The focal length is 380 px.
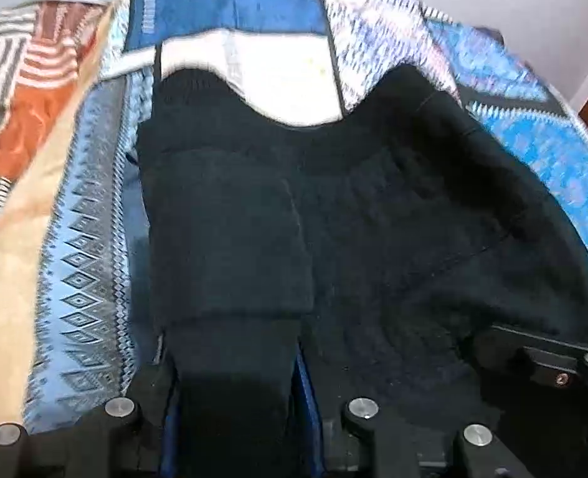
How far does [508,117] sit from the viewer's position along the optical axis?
37.8 cm

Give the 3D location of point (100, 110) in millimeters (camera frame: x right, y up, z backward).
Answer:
(-153, 105, -268)

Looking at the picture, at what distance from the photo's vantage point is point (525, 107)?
1.289 ft

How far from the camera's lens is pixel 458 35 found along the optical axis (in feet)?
1.355

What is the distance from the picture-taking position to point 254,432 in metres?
0.087

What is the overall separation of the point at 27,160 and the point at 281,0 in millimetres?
323

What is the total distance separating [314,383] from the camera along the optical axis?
0.086m

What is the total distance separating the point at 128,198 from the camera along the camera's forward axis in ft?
0.737

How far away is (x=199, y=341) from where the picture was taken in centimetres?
9.1

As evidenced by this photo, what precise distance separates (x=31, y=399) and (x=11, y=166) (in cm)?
31.8

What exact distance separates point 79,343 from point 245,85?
0.700ft

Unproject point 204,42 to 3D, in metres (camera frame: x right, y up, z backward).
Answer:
(-0.072, 0.168, -0.289)

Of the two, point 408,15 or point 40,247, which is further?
point 408,15

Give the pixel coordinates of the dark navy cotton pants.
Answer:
(365, 224)

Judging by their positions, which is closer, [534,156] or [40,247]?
[40,247]

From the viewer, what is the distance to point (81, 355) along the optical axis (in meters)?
0.172

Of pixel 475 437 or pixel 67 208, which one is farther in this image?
pixel 67 208

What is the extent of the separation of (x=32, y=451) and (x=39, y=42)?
579 millimetres
